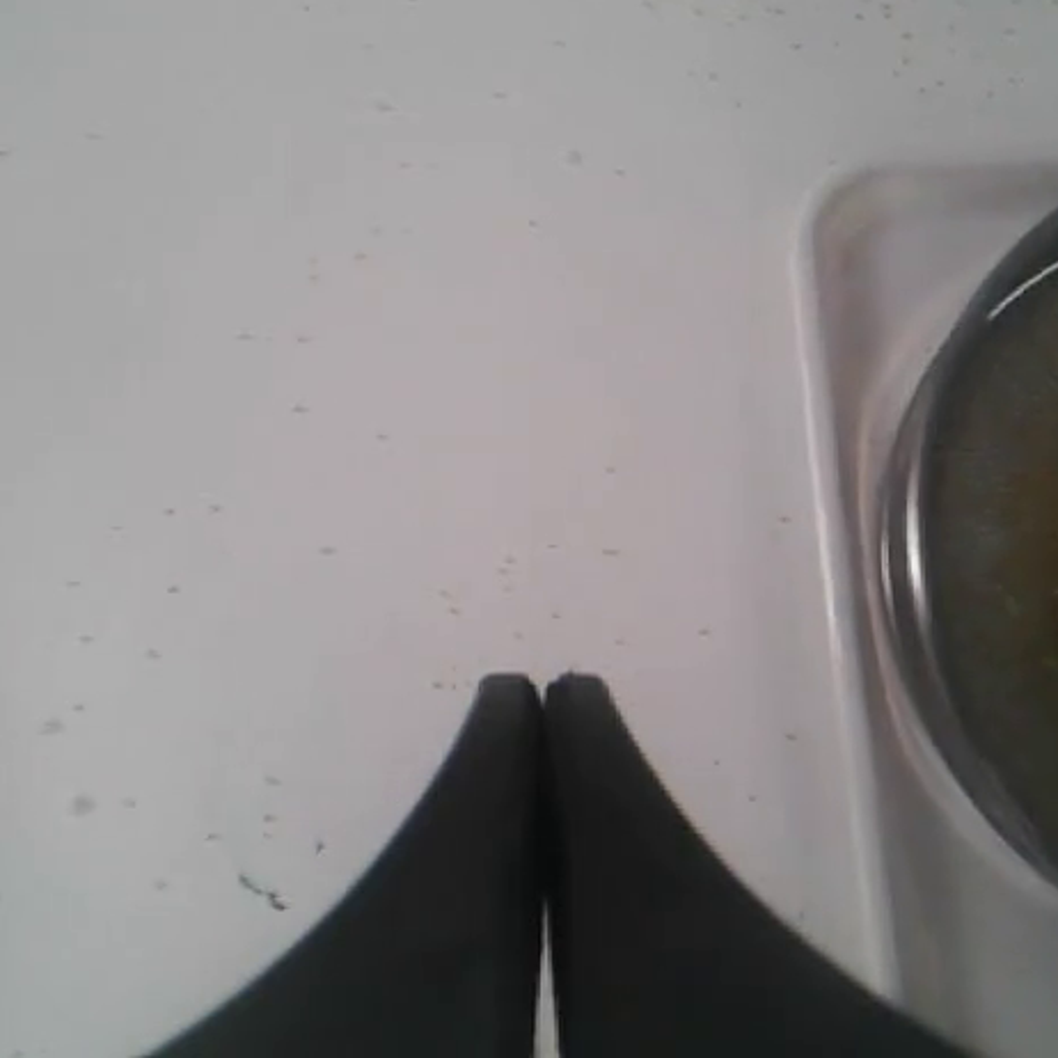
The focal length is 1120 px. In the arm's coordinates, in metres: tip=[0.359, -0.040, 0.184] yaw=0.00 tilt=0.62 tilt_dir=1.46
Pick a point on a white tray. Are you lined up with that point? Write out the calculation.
White tray: at (1004, 965)
Where the gripper would land if lowered straight down: (475, 755)
Gap right in the picture: about 0.130 m
Gap up in the picture: about -0.048 m
Picture right, in the arm's axes = (cos(yaw), sin(yaw)) = (cos(0.00), sin(0.00)) = (1.000, 0.000)
Picture up, in the arm's axes = (-sin(yaw), cos(yaw)) = (0.000, 1.000)
Move = gap right * picture right + gap up * picture up = 0.130 * (1.000, 0.000) + (-0.048) * (0.000, 1.000) = (0.130, -0.048) m
New position = tip + move = (0.359, -0.040) + (0.130, -0.048) = (0.489, -0.088) m
Length of the move = sqrt(0.130^2 + (-0.048)^2) = 0.139 m
Lined up (within 0.02 m)? 0.139 >= 0.02, so no
